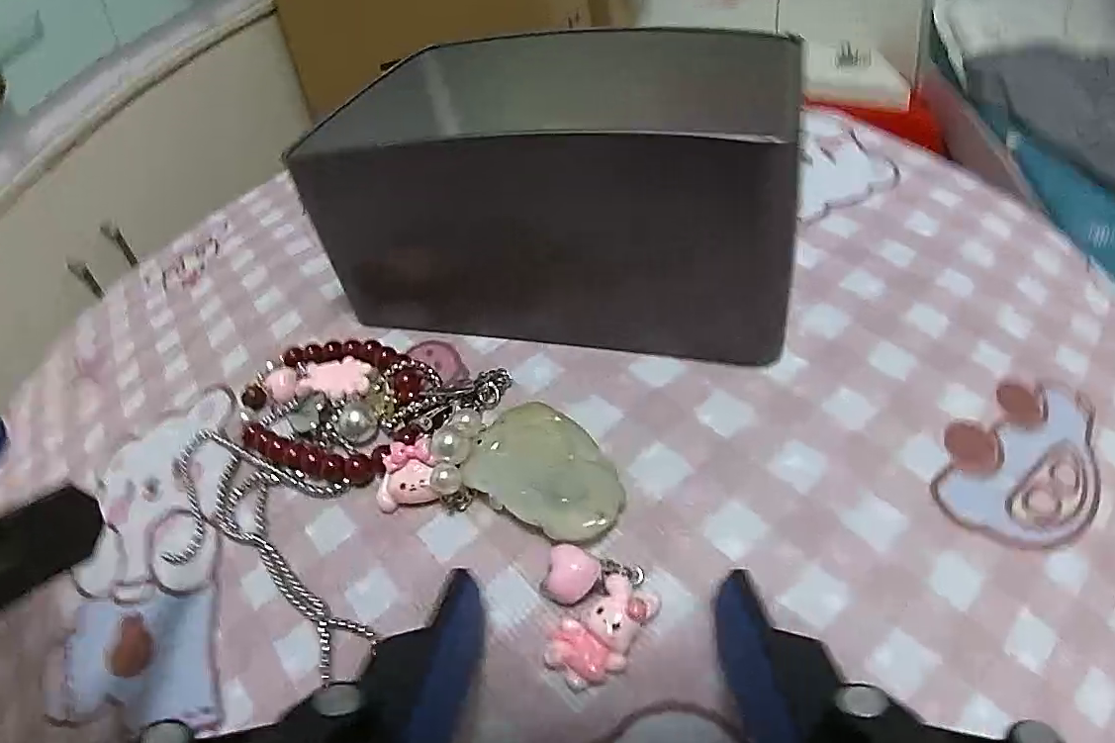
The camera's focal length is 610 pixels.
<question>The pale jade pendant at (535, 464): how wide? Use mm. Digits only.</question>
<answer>27</answer>
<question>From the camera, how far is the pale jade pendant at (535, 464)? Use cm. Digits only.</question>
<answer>14.5</answer>
